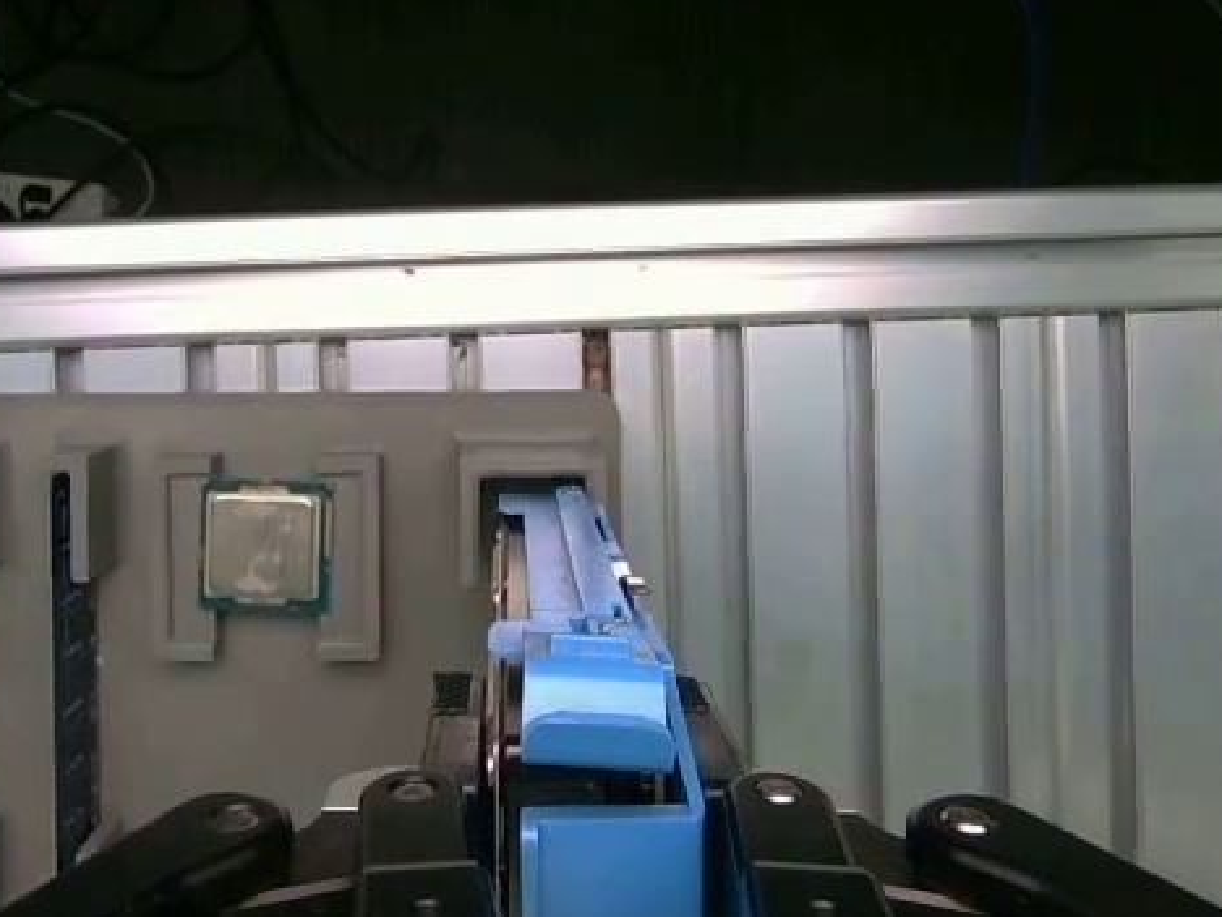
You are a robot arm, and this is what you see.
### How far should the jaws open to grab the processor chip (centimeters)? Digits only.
3.5

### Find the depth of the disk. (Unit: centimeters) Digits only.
19.5

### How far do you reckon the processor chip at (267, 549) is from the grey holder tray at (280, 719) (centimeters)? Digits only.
5.5

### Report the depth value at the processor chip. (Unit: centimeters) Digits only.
29.3

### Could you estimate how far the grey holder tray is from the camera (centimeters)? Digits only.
30.6

